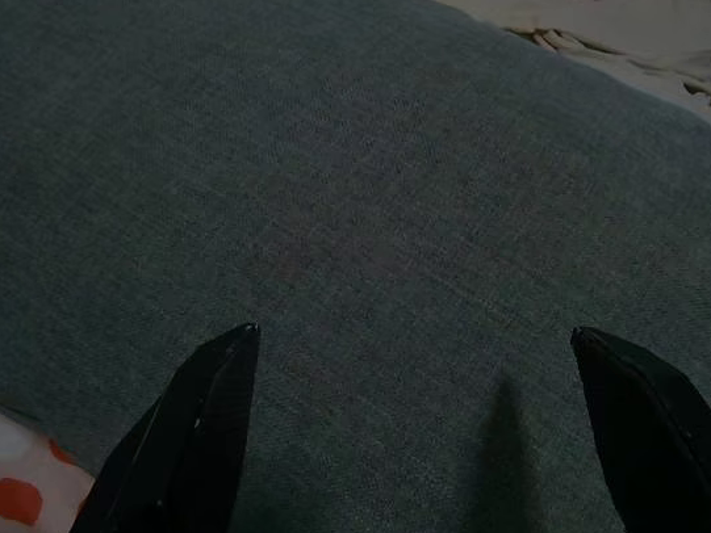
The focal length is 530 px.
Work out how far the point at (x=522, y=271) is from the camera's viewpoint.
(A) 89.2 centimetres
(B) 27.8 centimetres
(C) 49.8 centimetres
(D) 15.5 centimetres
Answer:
D
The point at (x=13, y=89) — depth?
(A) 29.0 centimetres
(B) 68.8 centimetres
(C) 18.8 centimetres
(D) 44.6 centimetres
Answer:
C
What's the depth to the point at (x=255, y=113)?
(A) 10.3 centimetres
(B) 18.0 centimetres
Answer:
B
